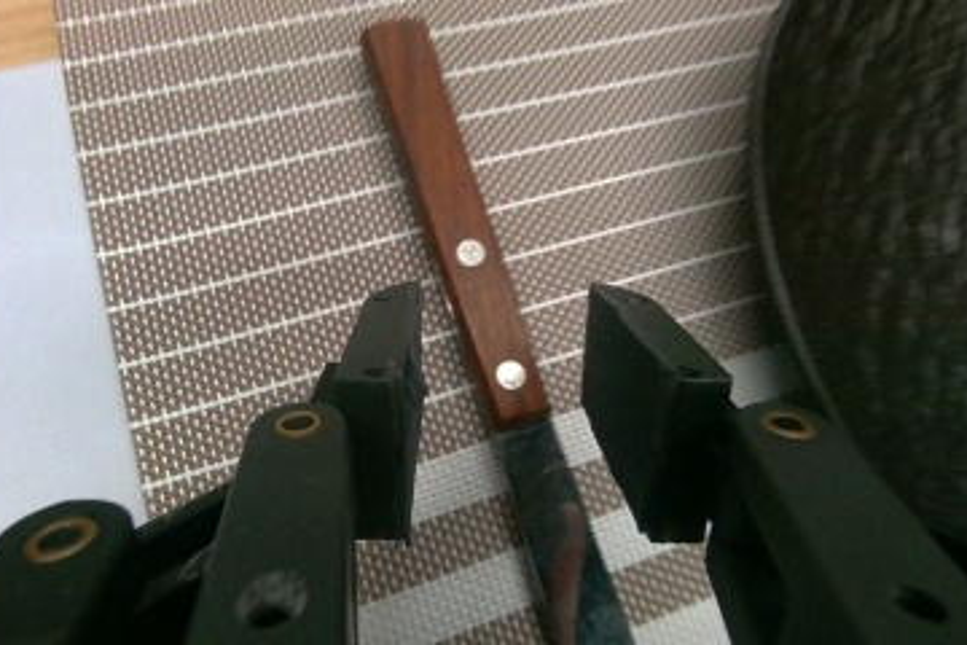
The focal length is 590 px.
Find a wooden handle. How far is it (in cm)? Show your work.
Position in the image: (404, 65)
Edge pixels: (431, 230), (484, 213)
Size in the image = √((484 - 431)² + (230 - 213)²) = 56 px
True size ≈ 1.2 cm
Depth = focal length · true size / size in the image = 590 · 1.2 / 56 = 12.6 cm
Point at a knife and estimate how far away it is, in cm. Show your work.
Position in the image: (581, 600)
Edge pixels: (464, 345), (525, 325)
Size in the image = √((525 - 464)² + (345 - 325)²) = 64 px
True size ≈ 1.3 cm
Depth = focal length · true size / size in the image = 590 · 1.3 / 64 = 12.0 cm
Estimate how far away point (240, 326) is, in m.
0.127
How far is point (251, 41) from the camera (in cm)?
14.5
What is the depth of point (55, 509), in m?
0.060
